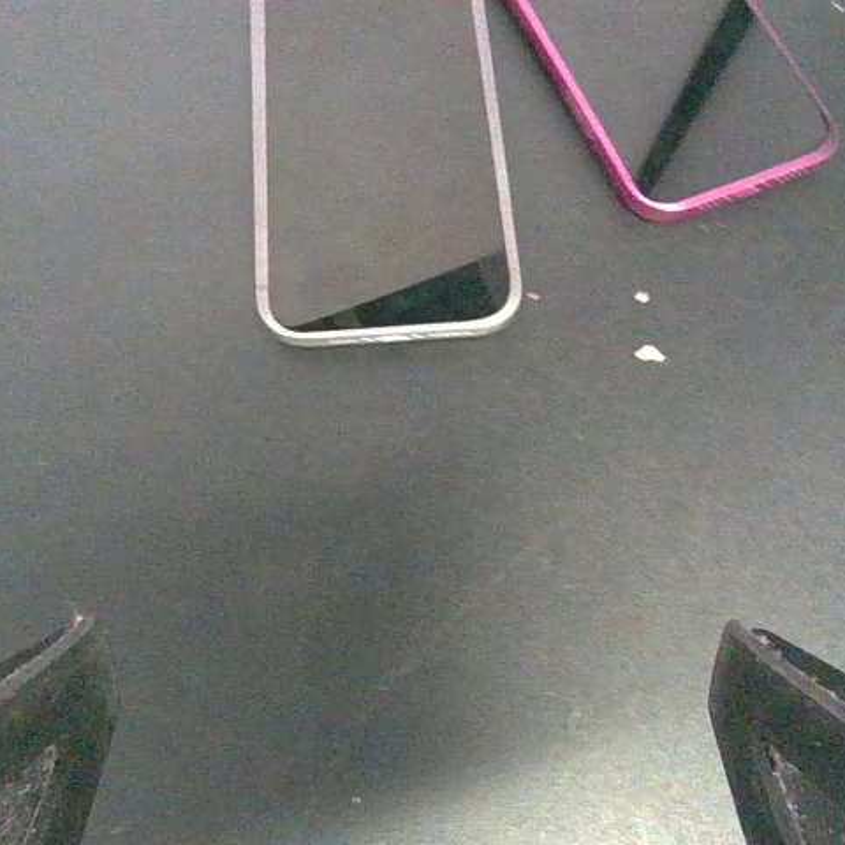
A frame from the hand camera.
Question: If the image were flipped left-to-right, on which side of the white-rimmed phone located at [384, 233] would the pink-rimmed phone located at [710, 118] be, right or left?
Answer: left

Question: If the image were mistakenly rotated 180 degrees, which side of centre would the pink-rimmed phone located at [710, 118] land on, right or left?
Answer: left

